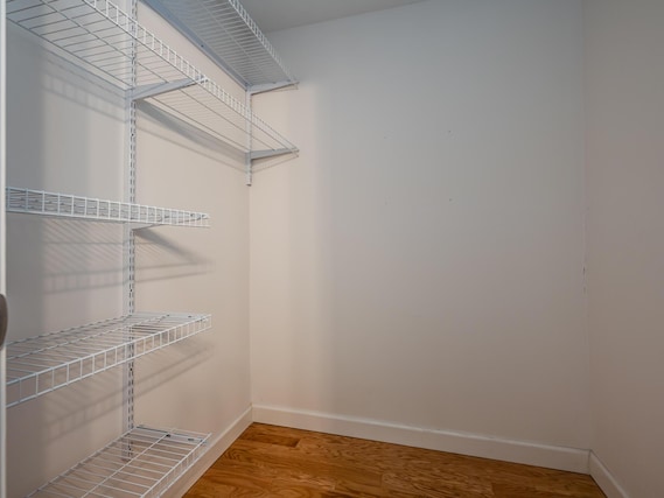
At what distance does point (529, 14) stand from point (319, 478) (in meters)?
2.31

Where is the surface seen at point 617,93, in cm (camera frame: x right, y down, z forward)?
(111, -60, 111)

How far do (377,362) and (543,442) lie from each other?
827 millimetres

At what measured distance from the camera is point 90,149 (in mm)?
929

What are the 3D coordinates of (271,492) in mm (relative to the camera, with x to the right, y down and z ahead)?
(-244, 1002, 1252)

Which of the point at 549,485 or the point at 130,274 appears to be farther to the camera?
the point at 549,485

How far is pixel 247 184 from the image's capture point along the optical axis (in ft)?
5.78

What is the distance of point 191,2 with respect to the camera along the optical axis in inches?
46.8

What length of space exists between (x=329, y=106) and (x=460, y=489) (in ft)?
6.30

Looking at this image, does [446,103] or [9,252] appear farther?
[446,103]

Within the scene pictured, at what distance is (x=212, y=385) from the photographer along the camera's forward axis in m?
1.46

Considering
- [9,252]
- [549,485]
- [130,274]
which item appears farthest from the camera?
[549,485]

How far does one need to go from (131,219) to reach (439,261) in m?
1.28

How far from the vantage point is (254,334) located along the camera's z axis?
5.86 feet

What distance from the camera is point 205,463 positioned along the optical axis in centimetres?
138

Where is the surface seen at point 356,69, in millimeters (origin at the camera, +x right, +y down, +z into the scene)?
(138, -971, 1625)

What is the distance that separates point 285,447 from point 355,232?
3.78 feet

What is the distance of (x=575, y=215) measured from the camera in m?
1.32

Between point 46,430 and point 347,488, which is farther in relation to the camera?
point 347,488

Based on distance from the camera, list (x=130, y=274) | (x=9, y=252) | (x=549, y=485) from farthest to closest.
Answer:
1. (x=549, y=485)
2. (x=130, y=274)
3. (x=9, y=252)

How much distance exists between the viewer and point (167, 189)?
120cm

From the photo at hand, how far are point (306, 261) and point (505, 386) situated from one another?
3.85 ft

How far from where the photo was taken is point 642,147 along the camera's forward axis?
3.28 feet
